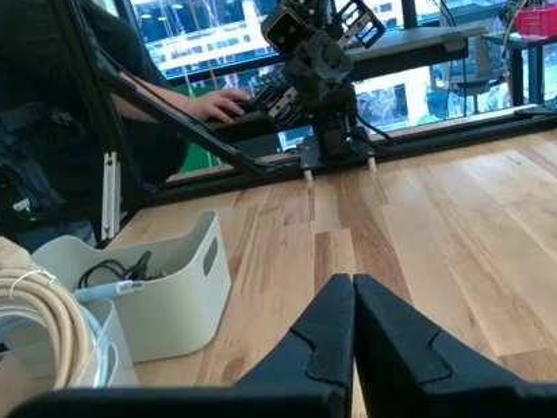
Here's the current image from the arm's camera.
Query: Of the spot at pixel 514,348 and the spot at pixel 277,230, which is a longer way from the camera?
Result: The spot at pixel 277,230.
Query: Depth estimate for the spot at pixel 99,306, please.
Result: 33.5 centimetres.
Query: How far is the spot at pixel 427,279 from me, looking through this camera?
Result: 40.6 centimetres.
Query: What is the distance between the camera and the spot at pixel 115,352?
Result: 31.6 centimetres.
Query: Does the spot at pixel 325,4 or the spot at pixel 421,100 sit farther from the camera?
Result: The spot at pixel 421,100.
